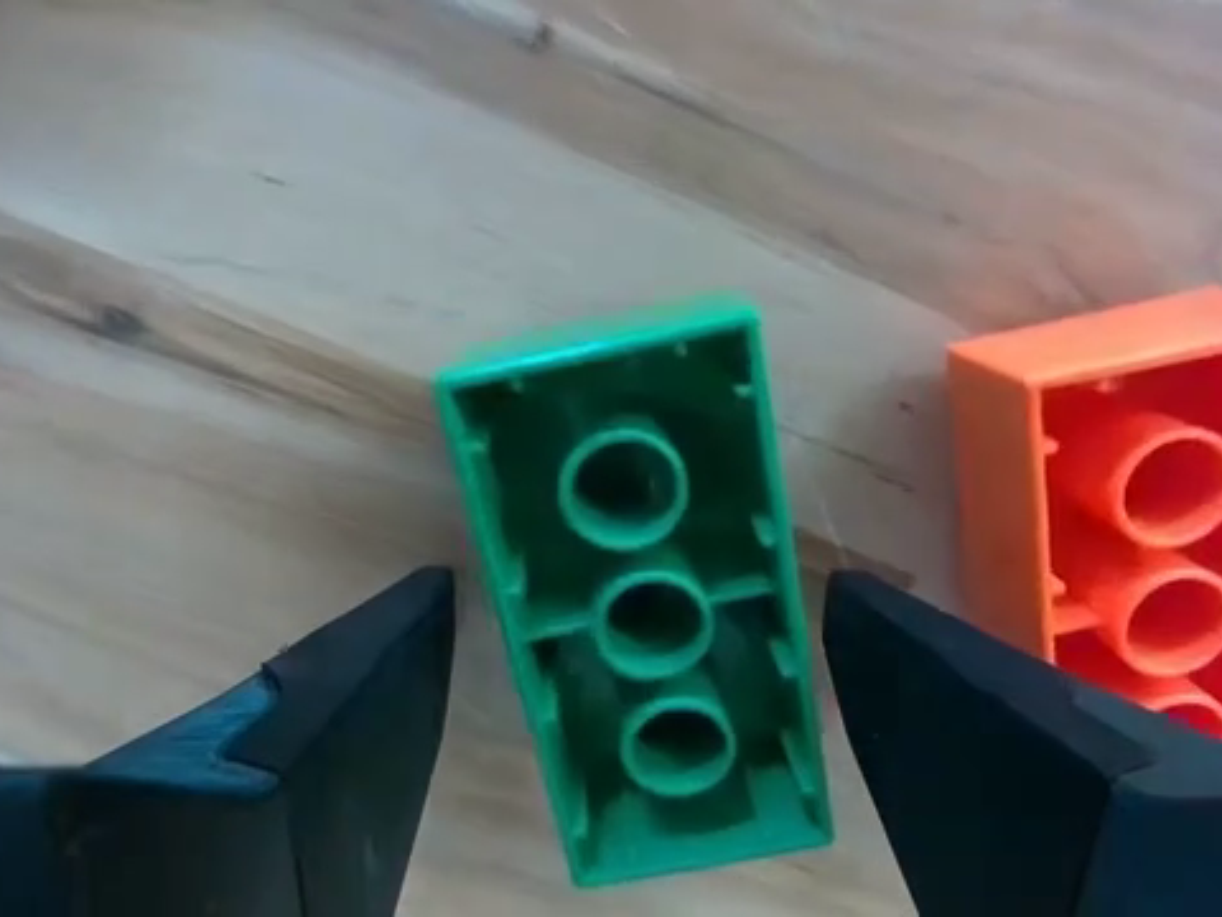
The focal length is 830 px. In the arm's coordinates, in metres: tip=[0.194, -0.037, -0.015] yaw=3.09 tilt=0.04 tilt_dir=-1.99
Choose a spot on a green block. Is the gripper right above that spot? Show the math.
Green block: at (647, 625)
Spot straight below the gripper: (654, 610)
Offset right in the picture ≈ -0.002 m
Offset up in the picture ≈ 0.005 m
Picture right, in the arm's axes = (cos(yaw), sin(yaw)) = (cos(3.09), sin(3.09)) = (-0.999, 0.052)
Picture up, in the arm's axes = (-sin(yaw), cos(yaw)) = (-0.052, -0.999)
Move = offset right × picture right + offset up × picture up = -0.002 × (-0.999, 0.052) + 0.005 × (-0.052, -0.999) = (0.002, -0.005) m
Goal = tip + move = (0.194, -0.037) + (0.002, -0.005) = (0.196, -0.042) m
Distance to move = √(0.002² + (-0.005)²) = 0.005 m
Lined up (within 0.02 m)? 0.005 < 0.02, so yes
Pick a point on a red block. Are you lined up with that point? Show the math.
Red block: at (1172, 533)
Spot straight below the gripper: (654, 610)
Offset right in the picture ≈ 0.053 m
Offset up in the picture ≈ 0.019 m
Picture right, in the arm's axes = (cos(yaw), sin(yaw)) = (cos(3.09), sin(3.09)) = (-0.999, 0.052)
Picture up, in the arm's axes = (-sin(yaw), cos(yaw)) = (-0.052, -0.999)
Move = offset right × picture right + offset up × picture up = 0.053 × (-0.999, 0.052) + 0.019 × (-0.052, -0.999) = (-0.054, -0.016) m
Goal = tip + move = (0.194, -0.037) + (-0.054, -0.016) = (0.140, -0.053) m
Distance to move = √((-0.054)² + (-0.016)²) = 0.056 m
Lined up (within 0.02 m)? 0.056 ≥ 0.02, so no
